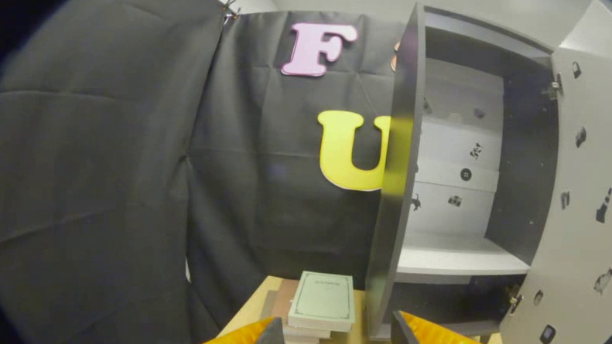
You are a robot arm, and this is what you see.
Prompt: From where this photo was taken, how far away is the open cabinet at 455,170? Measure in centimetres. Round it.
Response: 63cm.

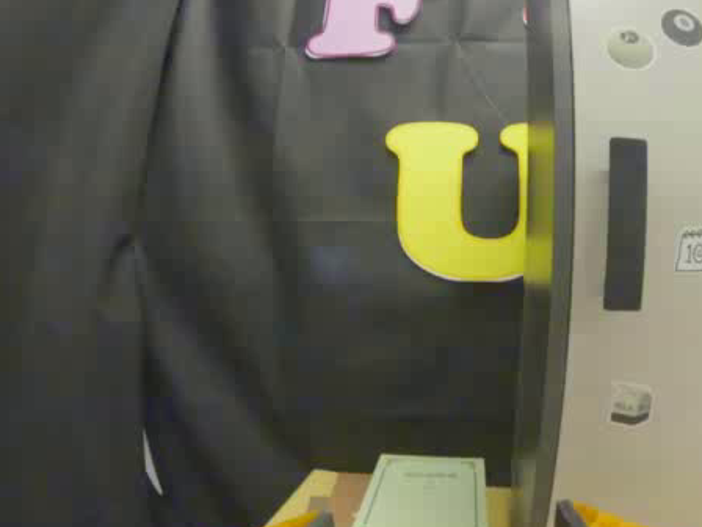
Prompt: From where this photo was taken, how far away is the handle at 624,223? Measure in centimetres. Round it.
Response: 31cm.

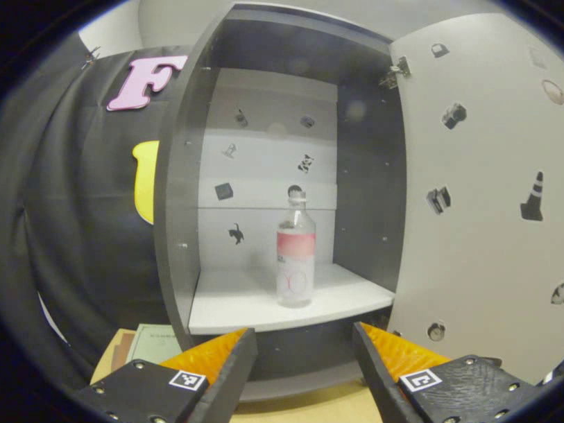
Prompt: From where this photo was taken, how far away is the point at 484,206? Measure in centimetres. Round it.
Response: 18cm.

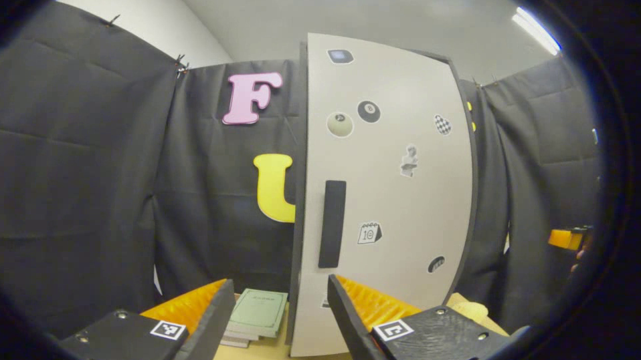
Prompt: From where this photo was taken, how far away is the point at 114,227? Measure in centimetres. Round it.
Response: 53cm.

